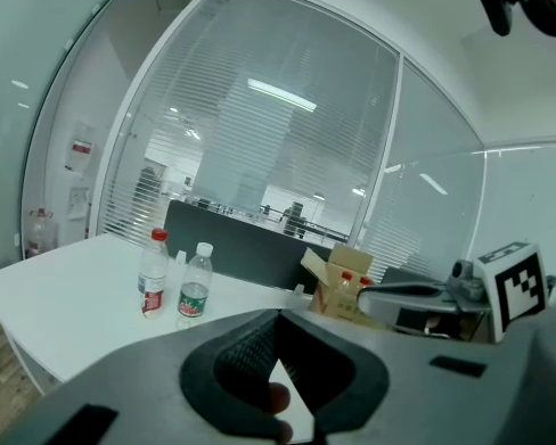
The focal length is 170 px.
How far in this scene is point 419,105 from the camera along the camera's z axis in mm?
796

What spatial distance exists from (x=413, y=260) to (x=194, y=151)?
4.454ft

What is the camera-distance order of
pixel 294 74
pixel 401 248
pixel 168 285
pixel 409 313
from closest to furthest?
1. pixel 409 313
2. pixel 168 285
3. pixel 294 74
4. pixel 401 248

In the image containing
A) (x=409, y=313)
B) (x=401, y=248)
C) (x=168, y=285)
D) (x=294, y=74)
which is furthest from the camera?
(x=401, y=248)

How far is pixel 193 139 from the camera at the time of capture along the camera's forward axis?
2.168 feet

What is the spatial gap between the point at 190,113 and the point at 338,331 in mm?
885

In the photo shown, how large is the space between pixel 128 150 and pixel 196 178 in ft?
1.213

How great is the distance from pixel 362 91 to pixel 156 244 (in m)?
1.114

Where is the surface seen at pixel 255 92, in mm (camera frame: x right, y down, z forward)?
(-100, -593, 668)

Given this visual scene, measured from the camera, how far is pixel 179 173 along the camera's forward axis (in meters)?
0.672

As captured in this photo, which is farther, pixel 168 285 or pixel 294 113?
pixel 294 113

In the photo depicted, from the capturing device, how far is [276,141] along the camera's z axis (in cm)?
72.2

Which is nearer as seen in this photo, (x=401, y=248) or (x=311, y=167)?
(x=311, y=167)

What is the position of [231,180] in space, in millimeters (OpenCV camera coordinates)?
(-201, -185, 722)

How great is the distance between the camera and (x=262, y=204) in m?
0.762

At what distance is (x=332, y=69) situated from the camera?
692 mm

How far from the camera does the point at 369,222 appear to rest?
2.657ft

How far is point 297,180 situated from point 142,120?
781 millimetres

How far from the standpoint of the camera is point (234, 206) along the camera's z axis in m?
0.742

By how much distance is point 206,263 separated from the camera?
0.344m

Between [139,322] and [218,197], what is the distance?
54.9cm

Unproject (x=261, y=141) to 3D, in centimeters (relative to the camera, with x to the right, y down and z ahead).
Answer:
(-7.2, -35.8, 71.3)
